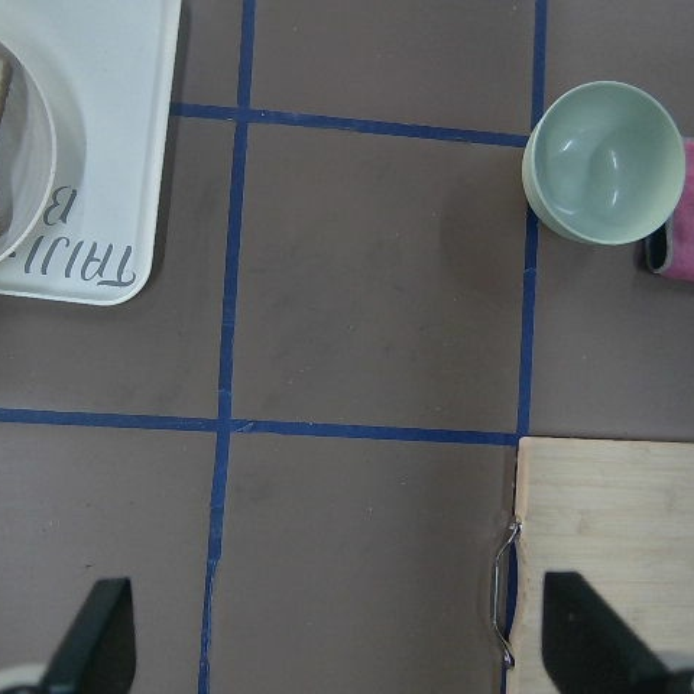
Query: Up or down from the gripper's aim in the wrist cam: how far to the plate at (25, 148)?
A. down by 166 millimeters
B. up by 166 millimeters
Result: B
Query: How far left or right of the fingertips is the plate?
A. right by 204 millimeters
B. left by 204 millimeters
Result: B
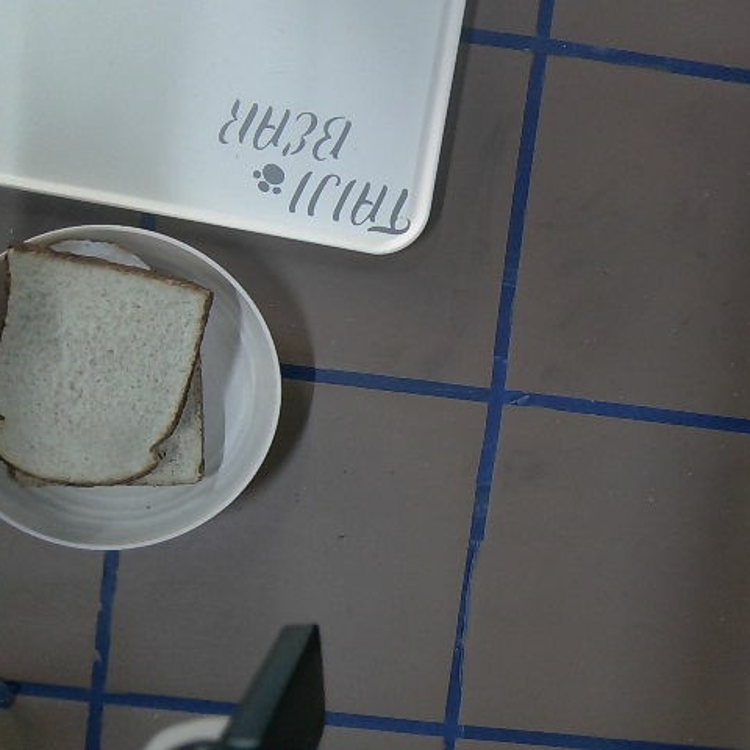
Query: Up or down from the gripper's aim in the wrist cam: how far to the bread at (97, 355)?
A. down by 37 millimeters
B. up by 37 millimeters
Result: B
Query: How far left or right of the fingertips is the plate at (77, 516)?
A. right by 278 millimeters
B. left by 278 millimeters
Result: B
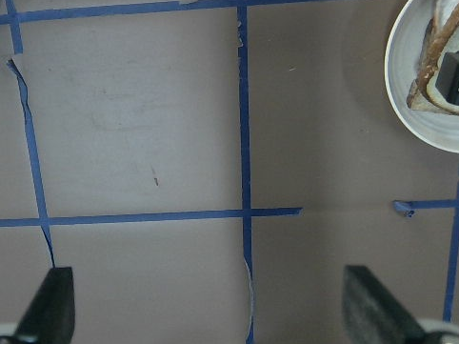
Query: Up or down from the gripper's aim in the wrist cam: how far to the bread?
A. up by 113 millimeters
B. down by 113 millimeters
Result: A
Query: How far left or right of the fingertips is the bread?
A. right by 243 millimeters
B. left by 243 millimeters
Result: A
